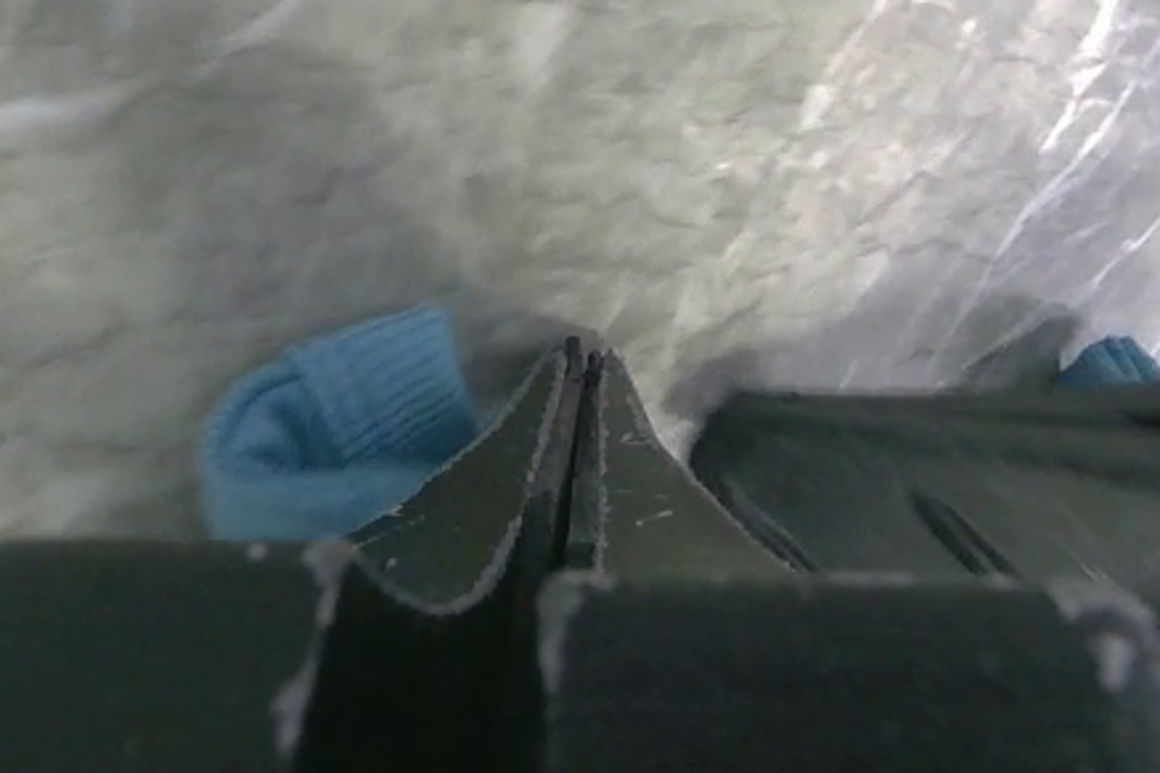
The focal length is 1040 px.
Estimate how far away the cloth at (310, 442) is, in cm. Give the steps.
True size ≈ 3.4 cm
Endpoints: (201, 479), (468, 390)
Size in the image = √((468 - 201)² + (479 - 390)²) = 281 px
Depth = focal length × true size / size in the image = 1040 × 3.4 / 281 = 12.6 cm
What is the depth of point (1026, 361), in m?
0.245
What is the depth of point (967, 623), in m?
0.032
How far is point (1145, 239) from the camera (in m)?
0.259
